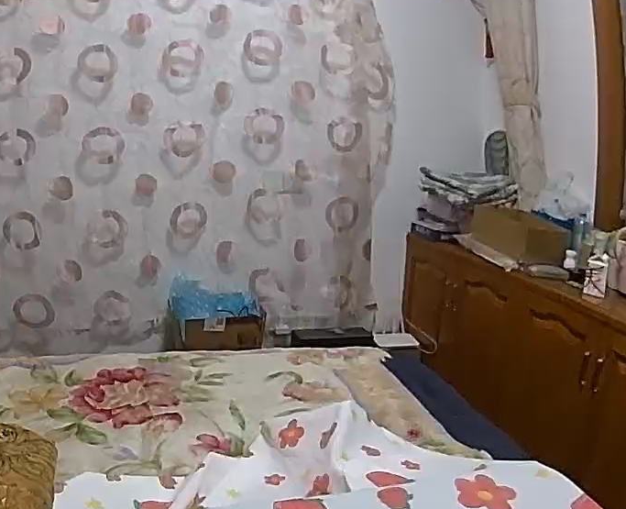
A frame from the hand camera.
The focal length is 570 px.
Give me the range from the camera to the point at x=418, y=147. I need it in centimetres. 238.2 cm
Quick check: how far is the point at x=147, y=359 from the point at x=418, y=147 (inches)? 58.6 in
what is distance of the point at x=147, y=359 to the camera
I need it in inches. 57.8 in
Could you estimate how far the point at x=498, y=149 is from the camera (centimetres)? 236.2 cm
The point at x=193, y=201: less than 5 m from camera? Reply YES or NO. YES
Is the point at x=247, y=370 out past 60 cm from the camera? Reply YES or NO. YES
